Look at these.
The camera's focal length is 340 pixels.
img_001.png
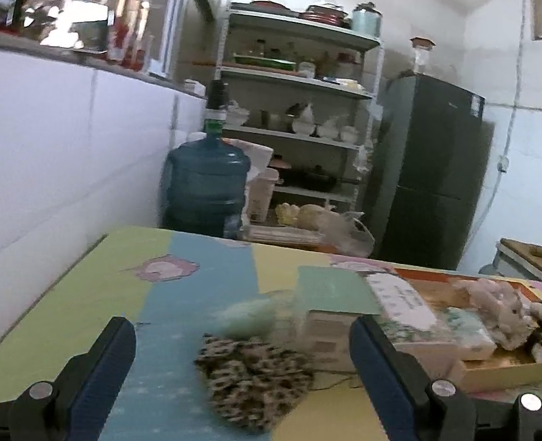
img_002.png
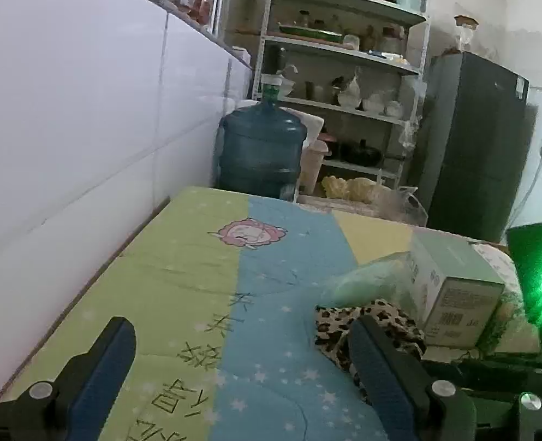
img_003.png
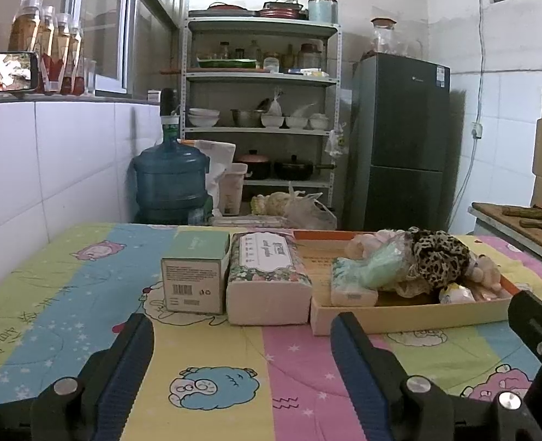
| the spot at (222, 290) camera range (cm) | 35 |
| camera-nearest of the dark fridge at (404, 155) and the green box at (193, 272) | green box |
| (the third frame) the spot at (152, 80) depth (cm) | 175 |
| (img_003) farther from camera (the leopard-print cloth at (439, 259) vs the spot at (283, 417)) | leopard-print cloth at (439, 259) |
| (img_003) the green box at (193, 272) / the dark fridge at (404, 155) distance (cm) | 198 |
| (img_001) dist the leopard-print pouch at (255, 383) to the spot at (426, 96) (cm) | 203 |
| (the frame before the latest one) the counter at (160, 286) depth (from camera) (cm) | 27 |
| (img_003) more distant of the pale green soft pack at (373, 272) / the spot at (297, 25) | spot at (297, 25) |
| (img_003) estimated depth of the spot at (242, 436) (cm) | 21 |
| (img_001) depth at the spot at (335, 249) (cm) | 117 |
